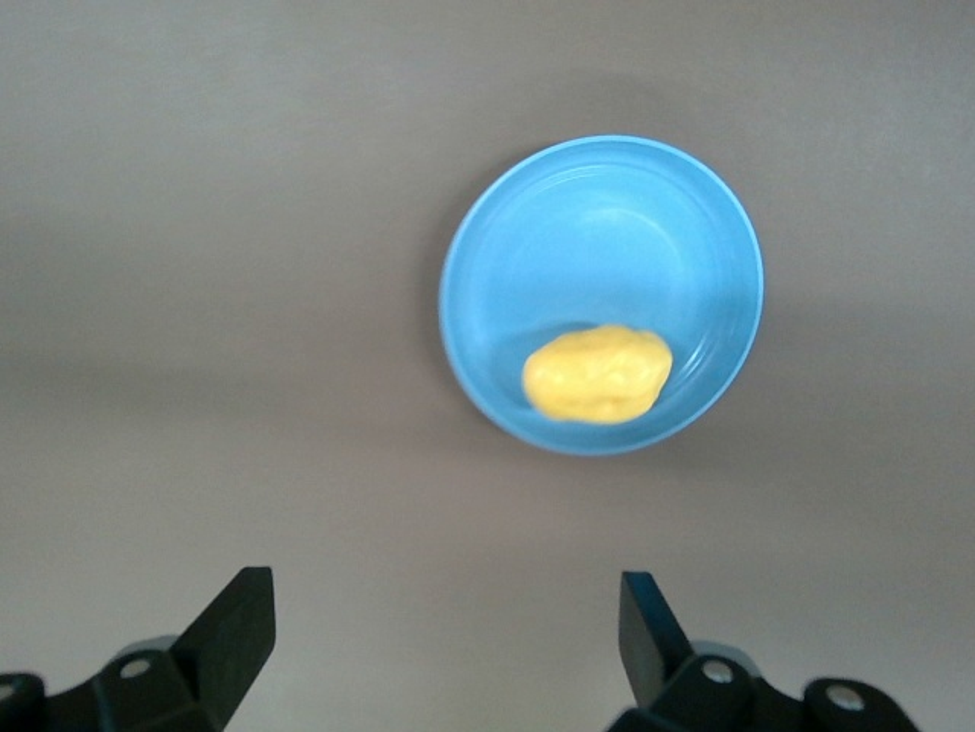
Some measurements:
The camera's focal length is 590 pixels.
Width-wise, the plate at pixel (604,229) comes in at 199 mm.
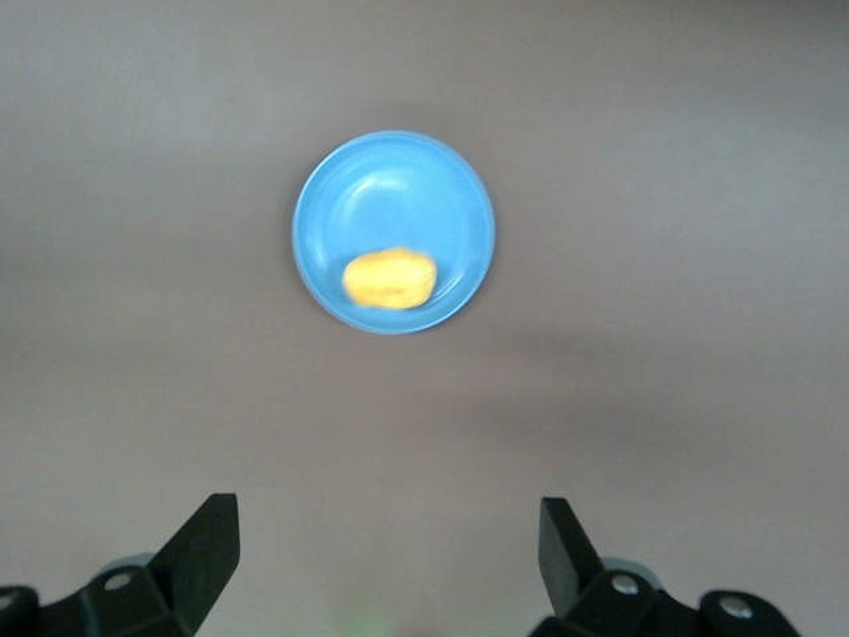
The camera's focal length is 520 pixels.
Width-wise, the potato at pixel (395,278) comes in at 58 mm.
